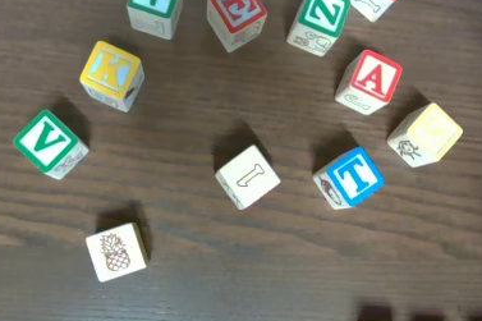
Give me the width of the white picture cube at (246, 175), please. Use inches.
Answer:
Approximately 1.3in.
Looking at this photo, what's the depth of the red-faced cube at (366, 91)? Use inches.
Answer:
Maybe 10.9in.
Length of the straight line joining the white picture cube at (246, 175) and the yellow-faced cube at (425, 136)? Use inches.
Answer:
~5.0in
